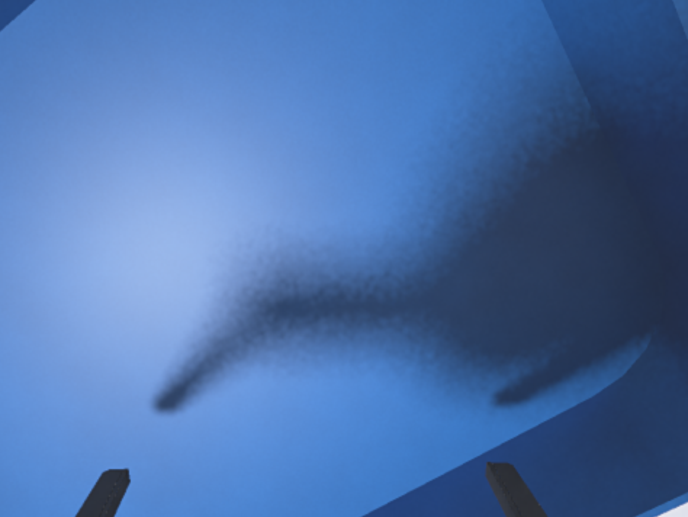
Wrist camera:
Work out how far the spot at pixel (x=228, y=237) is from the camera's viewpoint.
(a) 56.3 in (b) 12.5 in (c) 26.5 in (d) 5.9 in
d

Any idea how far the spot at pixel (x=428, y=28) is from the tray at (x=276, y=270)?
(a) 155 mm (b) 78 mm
b

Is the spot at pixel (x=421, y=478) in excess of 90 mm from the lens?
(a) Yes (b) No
a

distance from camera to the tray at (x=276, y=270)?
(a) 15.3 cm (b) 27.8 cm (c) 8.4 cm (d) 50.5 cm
a

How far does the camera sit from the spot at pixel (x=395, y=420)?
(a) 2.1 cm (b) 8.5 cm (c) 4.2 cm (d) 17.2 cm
d

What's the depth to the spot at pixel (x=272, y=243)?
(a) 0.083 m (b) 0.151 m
b

